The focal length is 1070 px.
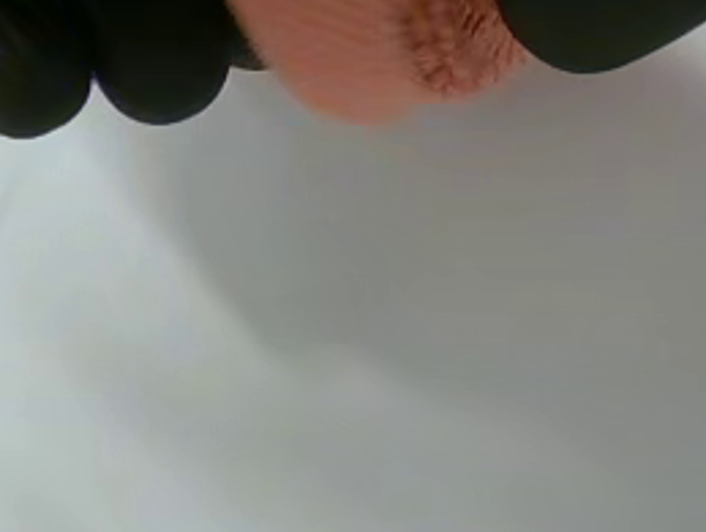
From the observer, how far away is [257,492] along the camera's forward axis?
0.705ft

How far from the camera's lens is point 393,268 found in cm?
20.2

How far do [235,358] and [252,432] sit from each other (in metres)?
0.01

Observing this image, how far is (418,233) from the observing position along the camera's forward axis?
20.0 centimetres

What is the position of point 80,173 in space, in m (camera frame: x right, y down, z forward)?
(-0.062, -0.021, 0.238)

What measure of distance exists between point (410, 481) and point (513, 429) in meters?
0.02

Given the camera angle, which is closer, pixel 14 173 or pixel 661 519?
pixel 661 519

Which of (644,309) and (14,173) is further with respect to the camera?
(14,173)

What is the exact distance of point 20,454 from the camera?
244 millimetres

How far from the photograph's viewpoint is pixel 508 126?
0.19 m

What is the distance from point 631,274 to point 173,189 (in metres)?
0.10

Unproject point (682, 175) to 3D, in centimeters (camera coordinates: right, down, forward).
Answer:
(5.4, -1.5, 17.8)

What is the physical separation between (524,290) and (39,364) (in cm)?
11.5

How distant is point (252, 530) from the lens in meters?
0.21

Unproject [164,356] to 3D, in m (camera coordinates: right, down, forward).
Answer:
(-0.040, 0.019, 0.226)

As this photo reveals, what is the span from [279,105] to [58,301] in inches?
2.75

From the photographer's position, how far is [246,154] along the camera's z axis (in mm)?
218

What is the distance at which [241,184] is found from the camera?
0.716 feet

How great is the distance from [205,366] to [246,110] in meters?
0.05

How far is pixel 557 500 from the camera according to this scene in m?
0.19
